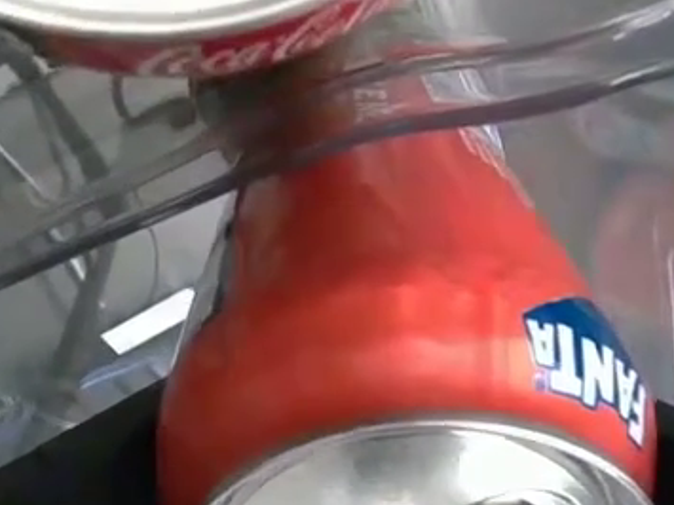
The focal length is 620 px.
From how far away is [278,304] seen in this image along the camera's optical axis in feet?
0.226

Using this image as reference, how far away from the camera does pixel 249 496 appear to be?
0.063 m

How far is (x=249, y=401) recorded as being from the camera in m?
0.064

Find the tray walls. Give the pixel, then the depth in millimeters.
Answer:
(513, 93), 180 millimeters

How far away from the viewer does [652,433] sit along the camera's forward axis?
0.237 ft

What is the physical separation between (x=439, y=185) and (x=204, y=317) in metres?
0.036

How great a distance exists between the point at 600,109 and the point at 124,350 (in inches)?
6.65

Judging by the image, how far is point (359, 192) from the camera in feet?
0.270

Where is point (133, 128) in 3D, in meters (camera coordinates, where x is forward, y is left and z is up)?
(0.162, 0.053, 0.033)

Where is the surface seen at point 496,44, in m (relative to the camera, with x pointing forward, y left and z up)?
(0.172, -0.044, 0.057)

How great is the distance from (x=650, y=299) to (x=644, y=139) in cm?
6.7

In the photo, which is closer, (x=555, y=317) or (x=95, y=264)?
(x=555, y=317)

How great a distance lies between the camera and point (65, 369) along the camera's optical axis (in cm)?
19.8

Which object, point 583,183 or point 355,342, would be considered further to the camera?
point 583,183

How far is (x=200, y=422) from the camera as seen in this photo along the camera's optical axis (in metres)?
0.067

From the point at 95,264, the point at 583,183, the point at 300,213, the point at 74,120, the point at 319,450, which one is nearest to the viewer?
the point at 319,450

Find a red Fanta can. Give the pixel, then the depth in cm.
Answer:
(418,376), 6.0 cm

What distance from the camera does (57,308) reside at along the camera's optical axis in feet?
0.612

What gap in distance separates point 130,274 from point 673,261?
19.1cm
